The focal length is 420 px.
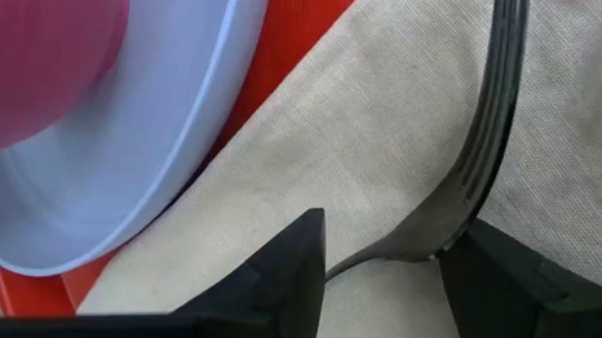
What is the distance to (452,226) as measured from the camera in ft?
0.29

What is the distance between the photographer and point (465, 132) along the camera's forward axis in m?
0.10

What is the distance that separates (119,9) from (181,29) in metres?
0.03

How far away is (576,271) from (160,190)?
0.12 meters

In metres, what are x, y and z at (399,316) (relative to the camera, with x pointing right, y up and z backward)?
(0.026, -0.039, -0.109)

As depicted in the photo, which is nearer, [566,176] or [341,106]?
[566,176]

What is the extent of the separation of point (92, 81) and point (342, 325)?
0.14 meters

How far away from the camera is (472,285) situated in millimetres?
80

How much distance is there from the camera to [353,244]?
0.12m

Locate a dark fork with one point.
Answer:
[495,88]

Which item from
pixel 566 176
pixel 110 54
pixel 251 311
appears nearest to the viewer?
pixel 251 311

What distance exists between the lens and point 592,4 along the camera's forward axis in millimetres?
84

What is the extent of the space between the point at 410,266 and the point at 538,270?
4.3cm

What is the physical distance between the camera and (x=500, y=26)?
0.09 m

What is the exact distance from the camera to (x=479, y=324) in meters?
0.08

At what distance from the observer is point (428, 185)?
107 mm

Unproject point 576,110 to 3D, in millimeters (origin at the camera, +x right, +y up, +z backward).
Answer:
(60, 13, -85)

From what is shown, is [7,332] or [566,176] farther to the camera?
[566,176]
